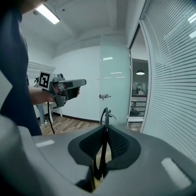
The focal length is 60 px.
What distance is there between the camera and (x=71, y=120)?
196.7 centimetres

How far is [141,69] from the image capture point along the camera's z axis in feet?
5.208

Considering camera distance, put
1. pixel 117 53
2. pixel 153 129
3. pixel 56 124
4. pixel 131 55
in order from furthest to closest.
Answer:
pixel 56 124
pixel 131 55
pixel 117 53
pixel 153 129

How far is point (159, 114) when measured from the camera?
360mm

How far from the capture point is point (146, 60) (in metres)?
1.312

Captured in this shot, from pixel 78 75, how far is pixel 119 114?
5.522 feet

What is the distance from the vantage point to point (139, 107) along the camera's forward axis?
1676mm

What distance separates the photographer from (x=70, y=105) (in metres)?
2.019

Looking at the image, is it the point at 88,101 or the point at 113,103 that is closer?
the point at 113,103

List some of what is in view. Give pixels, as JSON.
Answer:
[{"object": "black glasses", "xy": [105, 114]}]

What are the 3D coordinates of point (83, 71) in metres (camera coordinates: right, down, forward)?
(-0.441, -0.807, 1.676)

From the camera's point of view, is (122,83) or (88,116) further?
(88,116)

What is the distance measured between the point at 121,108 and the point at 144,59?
178.4 cm

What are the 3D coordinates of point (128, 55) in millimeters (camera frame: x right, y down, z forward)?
(768, -1128, 1180)

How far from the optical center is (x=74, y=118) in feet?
6.772

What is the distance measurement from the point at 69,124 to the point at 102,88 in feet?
5.313

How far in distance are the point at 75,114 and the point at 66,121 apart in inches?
15.92

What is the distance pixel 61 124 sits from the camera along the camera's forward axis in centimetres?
172.4
